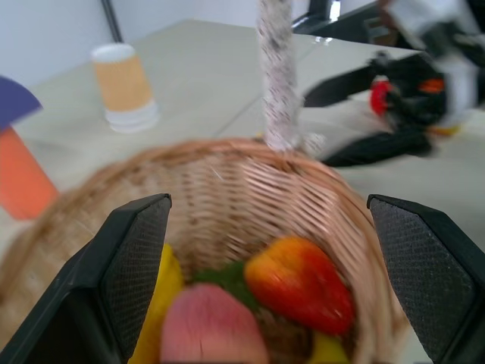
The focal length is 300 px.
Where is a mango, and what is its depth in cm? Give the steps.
Pixel: (303, 284)
Edge pixels: (267, 248), (342, 335)
Apparent size = √((342 − 267)² + (335 − 248)²) = 115 px
Real size ≈ 6.7 cm
Depth = focal length × real size ÷ apparent size = 300 × 6.7 ÷ 115 = 17.5 cm
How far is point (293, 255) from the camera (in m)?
0.188
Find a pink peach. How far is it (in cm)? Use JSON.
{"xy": [213, 327], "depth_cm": 15.1}
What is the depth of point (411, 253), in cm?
7.8
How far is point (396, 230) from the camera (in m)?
0.086
